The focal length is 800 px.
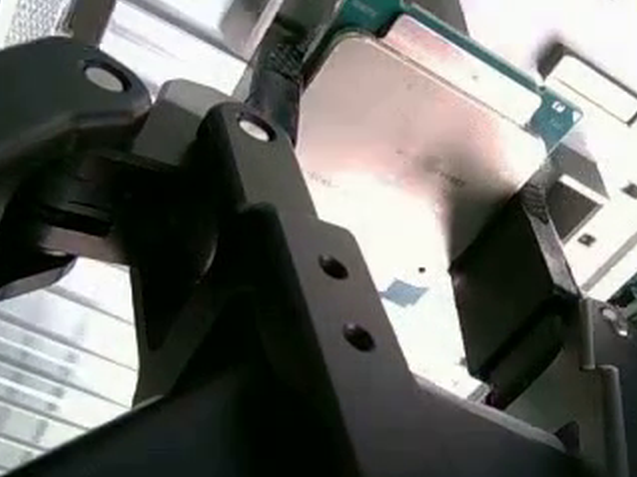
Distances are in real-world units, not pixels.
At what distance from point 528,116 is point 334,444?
3.53 inches

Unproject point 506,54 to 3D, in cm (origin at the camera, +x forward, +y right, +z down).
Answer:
(39.3, 9.2, -8.9)

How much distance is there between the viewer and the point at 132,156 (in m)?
0.107

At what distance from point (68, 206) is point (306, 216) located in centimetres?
3.3

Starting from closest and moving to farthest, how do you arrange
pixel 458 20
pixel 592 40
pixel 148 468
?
pixel 148 468 → pixel 458 20 → pixel 592 40

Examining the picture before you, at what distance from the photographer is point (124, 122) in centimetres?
10.5

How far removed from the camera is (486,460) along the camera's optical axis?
8.9cm

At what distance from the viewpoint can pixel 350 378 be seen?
0.077 metres

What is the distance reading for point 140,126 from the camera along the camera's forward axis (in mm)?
111

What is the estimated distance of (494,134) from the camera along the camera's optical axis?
14.2 cm

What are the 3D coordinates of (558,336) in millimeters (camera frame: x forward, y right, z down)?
(128, 39, 16)

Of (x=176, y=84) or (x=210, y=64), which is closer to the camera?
(x=176, y=84)

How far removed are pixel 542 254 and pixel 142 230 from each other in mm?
69

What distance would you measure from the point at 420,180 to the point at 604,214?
1.116 feet

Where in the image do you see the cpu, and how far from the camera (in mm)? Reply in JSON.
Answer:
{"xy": [428, 122], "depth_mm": 141}

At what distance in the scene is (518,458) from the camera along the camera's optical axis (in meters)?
0.093

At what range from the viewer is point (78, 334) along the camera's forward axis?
520 mm

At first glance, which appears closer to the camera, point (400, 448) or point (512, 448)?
point (400, 448)
